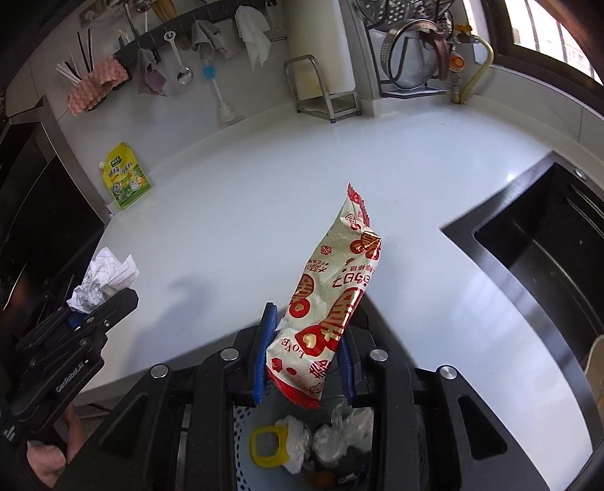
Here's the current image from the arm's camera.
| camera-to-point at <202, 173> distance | 45.8 cm. |
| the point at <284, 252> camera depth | 22.4 cm. |
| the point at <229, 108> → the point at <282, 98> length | 15.8 cm. |
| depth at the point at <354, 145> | 34.5 cm. |
